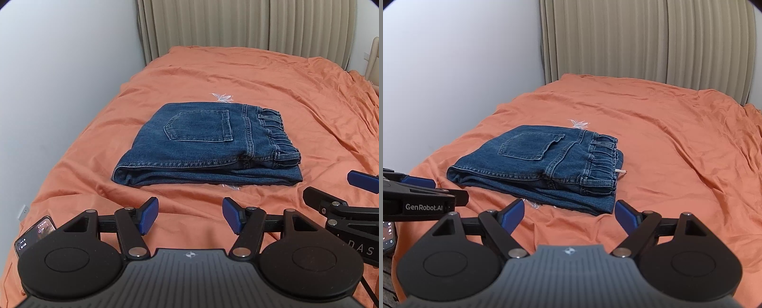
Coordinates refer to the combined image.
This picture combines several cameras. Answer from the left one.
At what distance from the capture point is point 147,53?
1.49 metres

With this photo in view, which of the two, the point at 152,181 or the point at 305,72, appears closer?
the point at 152,181

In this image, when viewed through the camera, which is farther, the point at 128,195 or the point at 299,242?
the point at 128,195

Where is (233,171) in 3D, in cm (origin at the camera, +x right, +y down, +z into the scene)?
(6.0, 1.6, 25.5)

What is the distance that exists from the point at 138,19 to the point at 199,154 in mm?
1757

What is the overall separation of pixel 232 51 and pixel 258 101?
726mm

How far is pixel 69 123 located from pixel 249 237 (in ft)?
3.52

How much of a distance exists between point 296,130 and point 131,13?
5.557 feet

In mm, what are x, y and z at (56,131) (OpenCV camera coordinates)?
(-721, -156, 738)

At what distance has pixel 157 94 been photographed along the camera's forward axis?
0.54 meters

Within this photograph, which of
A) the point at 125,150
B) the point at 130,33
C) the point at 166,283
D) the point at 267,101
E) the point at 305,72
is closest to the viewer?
the point at 166,283

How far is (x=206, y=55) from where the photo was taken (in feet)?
2.92

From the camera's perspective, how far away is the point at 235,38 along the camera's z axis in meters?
1.35

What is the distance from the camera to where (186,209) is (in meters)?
0.23

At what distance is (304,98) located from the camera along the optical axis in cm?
52.7

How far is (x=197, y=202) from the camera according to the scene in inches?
9.71

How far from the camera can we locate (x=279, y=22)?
45.19 inches
